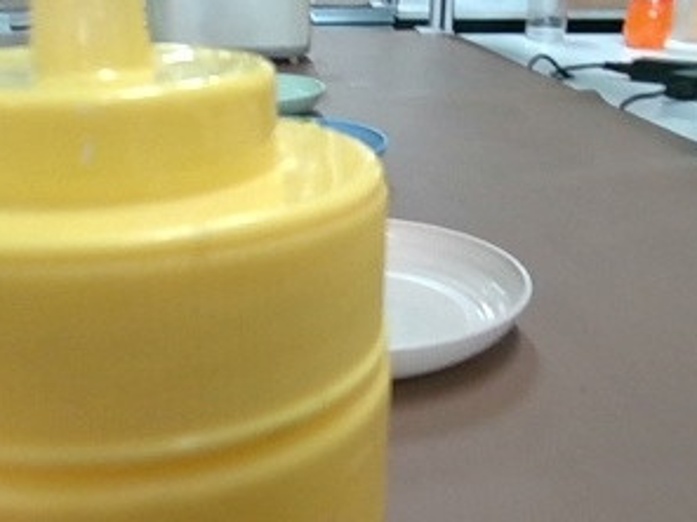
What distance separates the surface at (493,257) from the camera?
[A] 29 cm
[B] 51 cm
B
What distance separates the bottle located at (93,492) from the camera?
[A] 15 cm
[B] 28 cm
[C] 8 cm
C
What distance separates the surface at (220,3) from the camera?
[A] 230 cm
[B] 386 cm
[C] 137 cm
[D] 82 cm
C
